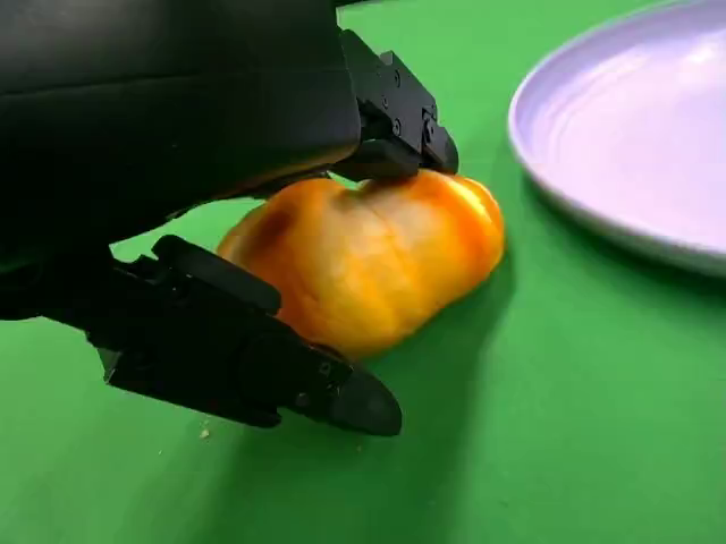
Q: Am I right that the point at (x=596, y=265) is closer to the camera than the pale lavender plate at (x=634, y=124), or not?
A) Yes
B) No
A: A
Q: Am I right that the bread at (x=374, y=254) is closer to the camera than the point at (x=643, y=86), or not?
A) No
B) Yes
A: B
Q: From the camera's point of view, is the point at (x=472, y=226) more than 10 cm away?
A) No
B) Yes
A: B
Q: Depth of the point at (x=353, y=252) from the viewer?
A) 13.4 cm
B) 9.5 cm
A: A
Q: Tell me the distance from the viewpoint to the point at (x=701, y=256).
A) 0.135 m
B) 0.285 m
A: A
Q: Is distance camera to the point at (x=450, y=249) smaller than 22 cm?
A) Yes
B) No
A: A
